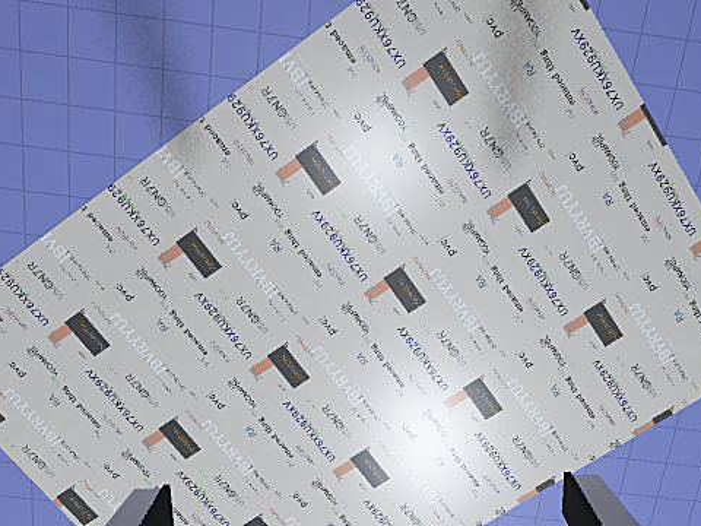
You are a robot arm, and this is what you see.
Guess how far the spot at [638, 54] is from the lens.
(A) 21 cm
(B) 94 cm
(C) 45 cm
(A)
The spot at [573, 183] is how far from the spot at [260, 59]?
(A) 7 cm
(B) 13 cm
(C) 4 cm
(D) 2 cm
(B)
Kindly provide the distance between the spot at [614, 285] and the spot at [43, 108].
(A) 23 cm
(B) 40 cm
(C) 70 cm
(A)
